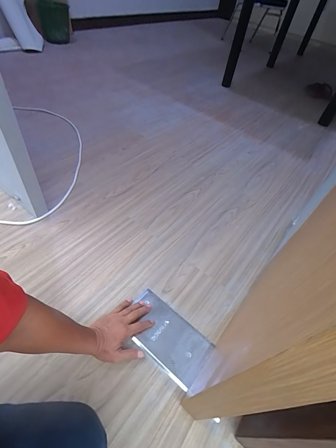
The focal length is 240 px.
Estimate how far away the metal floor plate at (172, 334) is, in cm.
61.3
